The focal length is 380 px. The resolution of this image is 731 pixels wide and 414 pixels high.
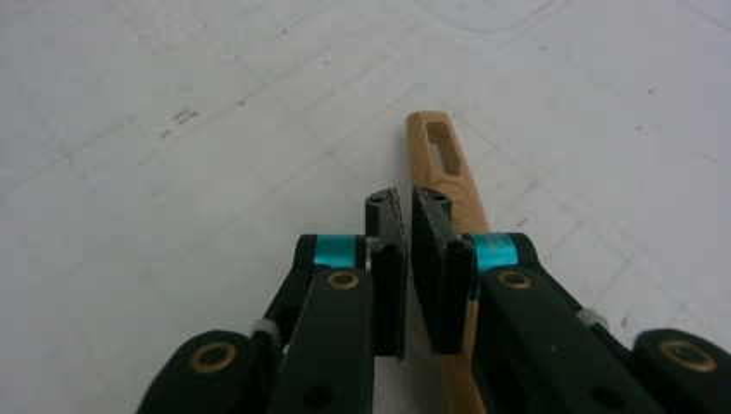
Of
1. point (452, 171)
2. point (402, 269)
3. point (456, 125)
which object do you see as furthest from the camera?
point (456, 125)

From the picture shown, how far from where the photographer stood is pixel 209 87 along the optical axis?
146 mm

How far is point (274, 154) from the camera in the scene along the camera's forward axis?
13.6 cm

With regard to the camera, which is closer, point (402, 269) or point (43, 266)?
point (402, 269)

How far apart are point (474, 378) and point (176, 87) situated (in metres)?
0.144

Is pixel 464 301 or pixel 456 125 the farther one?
pixel 456 125

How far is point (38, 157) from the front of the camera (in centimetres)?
13.2

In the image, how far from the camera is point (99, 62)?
148mm

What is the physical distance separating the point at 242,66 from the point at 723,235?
0.190m

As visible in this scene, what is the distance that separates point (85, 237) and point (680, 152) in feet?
0.714

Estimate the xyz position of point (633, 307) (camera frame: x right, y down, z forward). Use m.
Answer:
(0.087, 0.032, 0.120)

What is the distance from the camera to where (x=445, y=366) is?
0.087 m

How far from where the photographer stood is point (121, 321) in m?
0.111

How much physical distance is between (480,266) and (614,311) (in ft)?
0.239

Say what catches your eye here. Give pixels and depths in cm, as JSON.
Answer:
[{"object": "wooden handle", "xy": [447, 168], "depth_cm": 11.7}]

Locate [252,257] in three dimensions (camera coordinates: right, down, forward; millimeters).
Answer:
(-36, 16, 121)

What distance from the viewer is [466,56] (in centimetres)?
15.9

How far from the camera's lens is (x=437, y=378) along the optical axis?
0.110 m
